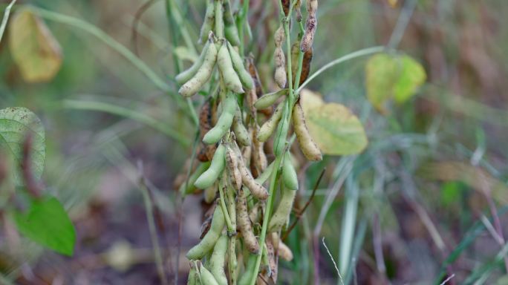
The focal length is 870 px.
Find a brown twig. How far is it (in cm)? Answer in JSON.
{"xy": [304, 207], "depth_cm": 63.4}
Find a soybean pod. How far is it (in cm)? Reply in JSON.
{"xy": [246, 223], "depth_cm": 56.7}
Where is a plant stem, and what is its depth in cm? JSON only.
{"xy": [342, 60], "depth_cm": 66.9}
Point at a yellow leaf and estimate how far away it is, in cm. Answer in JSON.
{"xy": [33, 47], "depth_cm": 79.1}
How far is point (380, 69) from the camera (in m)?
0.765
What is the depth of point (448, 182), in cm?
92.2
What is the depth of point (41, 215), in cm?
64.3
